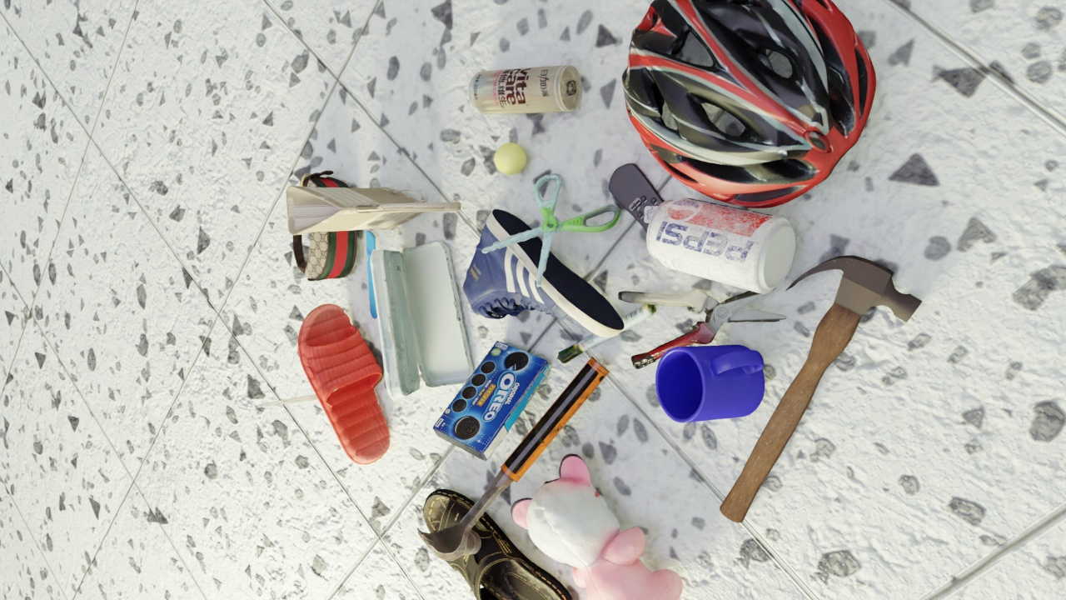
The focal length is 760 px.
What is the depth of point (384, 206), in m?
0.965
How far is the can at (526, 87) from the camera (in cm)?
93.1
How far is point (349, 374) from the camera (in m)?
1.099
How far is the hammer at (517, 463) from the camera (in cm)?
93.9
